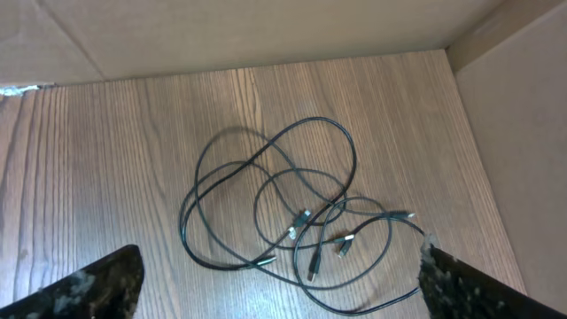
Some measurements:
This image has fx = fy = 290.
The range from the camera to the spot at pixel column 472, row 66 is 51.5 cm.
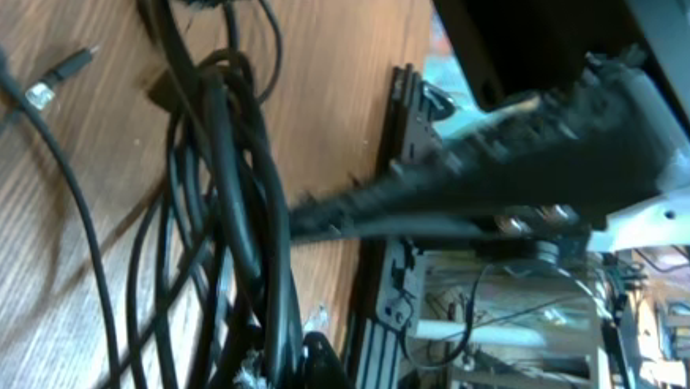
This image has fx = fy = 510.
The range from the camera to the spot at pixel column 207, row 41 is 31.7 cm.
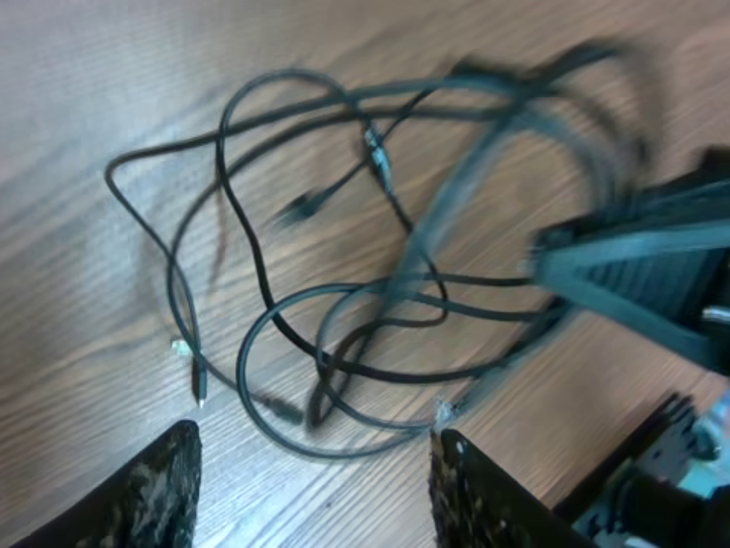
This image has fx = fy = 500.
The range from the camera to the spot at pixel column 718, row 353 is 18.7 cm.
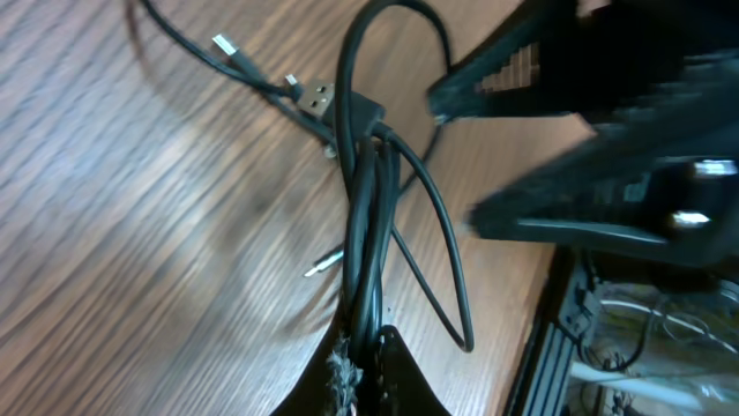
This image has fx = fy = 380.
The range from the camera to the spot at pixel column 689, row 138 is 9.6 cm.
